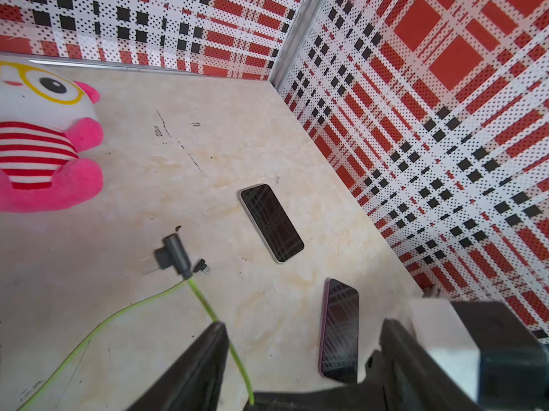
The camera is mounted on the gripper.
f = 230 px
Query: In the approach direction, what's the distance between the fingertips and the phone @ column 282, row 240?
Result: 29.3 cm
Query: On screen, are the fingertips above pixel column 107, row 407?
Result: Yes
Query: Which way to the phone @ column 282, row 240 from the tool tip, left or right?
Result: Left
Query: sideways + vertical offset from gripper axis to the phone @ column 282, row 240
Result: Left: 3.8 cm, down: 16.8 cm
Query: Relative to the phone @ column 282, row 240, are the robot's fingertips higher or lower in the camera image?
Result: Lower
